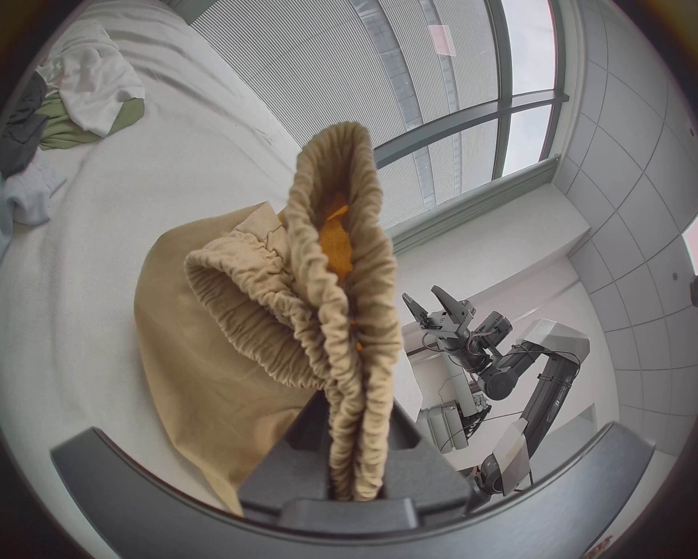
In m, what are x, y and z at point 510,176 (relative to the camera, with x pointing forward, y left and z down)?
(1.437, -1.706, -1.088)

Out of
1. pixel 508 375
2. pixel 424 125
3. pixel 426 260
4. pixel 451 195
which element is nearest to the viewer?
pixel 508 375

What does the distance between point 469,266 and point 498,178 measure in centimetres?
108.1

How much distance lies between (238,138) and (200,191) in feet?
0.81

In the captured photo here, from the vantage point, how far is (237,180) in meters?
0.30

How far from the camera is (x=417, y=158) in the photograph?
1232 mm

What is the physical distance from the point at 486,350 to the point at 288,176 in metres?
0.70

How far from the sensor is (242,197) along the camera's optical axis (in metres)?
0.30

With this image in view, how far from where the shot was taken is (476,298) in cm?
175.1

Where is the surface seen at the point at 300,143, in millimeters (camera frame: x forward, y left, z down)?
(1018, 308, -868)

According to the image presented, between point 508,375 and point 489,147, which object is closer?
point 508,375

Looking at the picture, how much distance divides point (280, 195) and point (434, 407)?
272.4cm

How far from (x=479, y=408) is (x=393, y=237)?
2.16 metres

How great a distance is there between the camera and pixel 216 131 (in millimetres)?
273

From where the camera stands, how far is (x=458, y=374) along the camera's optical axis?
1860 millimetres

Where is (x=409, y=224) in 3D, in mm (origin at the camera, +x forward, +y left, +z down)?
(1729, -590, -534)

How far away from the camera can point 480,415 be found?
1.60m

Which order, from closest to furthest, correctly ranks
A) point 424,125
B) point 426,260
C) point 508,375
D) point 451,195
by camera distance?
point 508,375 < point 424,125 < point 451,195 < point 426,260

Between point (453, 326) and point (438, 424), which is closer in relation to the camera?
point (453, 326)

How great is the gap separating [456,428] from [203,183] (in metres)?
2.69

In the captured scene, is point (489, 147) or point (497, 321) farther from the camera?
point (489, 147)

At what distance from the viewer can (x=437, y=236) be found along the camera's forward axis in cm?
193.2

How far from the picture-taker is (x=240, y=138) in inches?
13.85
